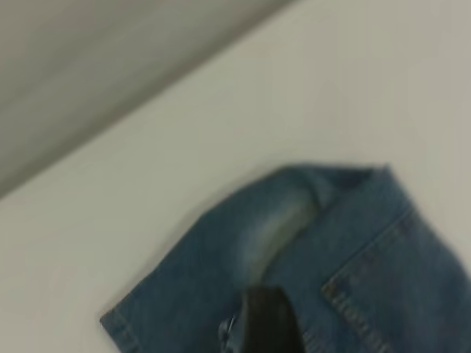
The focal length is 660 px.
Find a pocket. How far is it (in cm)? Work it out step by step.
Position in the image: (404, 293)
Endpoints: (370, 350), (464, 271)
Span in pixels = √((464 − 370)² + (350 − 271)²) = 123 px
Real span ≈ 10.0 cm
Depth = focal length × real span ÷ span in pixels = 660 × 10.0 ÷ 123 = 53.7 cm
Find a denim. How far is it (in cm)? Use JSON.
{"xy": [408, 344], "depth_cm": 50.0}
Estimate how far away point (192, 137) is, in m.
0.63
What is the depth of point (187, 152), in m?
0.62
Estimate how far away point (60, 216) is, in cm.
61.8
